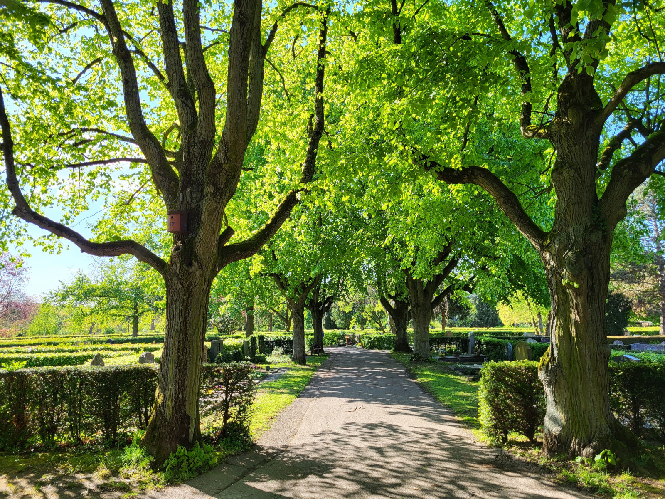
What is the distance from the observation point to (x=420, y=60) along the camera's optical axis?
6.37 metres

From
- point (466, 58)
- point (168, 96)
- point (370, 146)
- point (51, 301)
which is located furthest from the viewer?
point (51, 301)

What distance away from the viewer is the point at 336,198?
11.8m

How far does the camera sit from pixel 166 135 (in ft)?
28.2

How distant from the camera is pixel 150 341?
43.2 meters

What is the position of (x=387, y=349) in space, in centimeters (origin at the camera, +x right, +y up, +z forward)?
(498, -906, 3597)

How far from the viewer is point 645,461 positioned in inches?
221

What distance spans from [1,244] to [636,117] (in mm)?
14044

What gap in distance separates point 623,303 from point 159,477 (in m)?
44.5

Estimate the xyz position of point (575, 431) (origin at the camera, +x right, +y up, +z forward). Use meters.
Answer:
(3.61, -2.71, 5.88)

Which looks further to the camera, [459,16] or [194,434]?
[459,16]

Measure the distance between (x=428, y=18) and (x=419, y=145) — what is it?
118 inches

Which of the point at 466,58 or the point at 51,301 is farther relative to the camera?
the point at 51,301

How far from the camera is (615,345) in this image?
23.0m

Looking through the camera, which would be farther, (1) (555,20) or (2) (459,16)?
(2) (459,16)

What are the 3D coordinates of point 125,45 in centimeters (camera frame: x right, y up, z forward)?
(-352, 347, 672)

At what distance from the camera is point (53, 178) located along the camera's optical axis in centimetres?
835

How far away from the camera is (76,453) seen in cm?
661

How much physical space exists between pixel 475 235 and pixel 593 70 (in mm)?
12275

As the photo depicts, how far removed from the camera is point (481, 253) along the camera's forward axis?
57.1ft

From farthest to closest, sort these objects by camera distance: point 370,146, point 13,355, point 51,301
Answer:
point 51,301
point 13,355
point 370,146

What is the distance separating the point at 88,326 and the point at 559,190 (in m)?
81.3

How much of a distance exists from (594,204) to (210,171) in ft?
20.1
